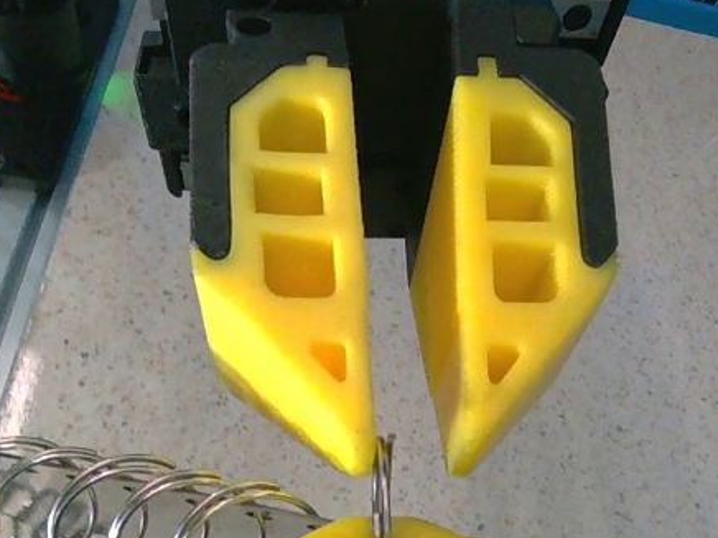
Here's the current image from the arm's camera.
<question>distance from camera to the point at (684,260) (centimetres)? Tell me briefly.</question>
<answer>It's roughly 49.1 centimeters from the lens.</answer>
<question>distance from camera to the point at (244,153) (centimetres)? Tell me briefly.</question>
<answer>It's roughly 10.2 centimeters from the lens.</answer>
<question>distance from camera to the point at (297,142) (centimetres)? Tell me briefly.</question>
<answer>It's roughly 11.1 centimeters from the lens.</answer>
